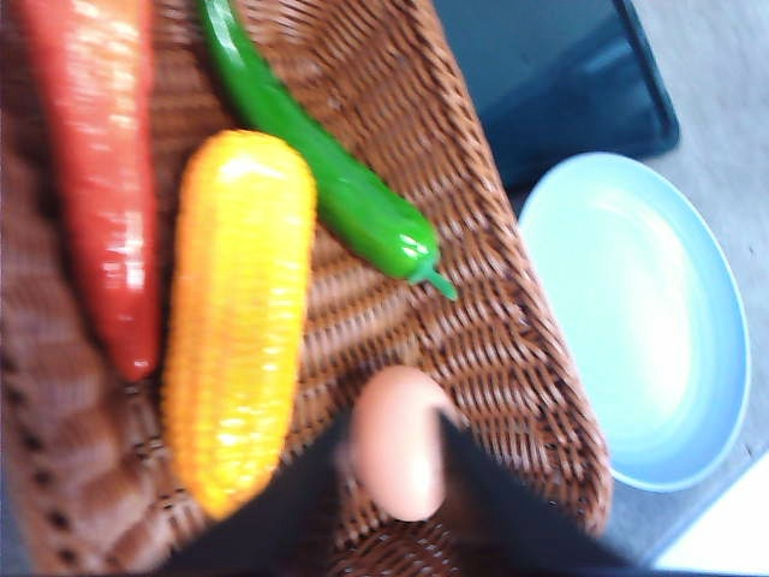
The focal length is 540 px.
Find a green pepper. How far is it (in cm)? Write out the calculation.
Location: (335, 180)
Endpoints: (203, 27), (437, 290)
Apparent size = √((437 − 203)² + (290 − 27)²) = 352 px
True size ≈ 14.5 cm
Depth = focal length × true size / apparent size = 540 × 14.5 / 352 = 22.2 cm
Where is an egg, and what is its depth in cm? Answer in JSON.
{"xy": [398, 442], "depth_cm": 20.5}
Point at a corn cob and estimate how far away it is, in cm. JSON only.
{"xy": [236, 317], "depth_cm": 18.0}
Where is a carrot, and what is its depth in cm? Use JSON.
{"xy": [103, 180], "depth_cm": 18.3}
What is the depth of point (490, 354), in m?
0.249
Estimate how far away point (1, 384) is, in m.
0.142
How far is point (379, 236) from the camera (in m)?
0.233
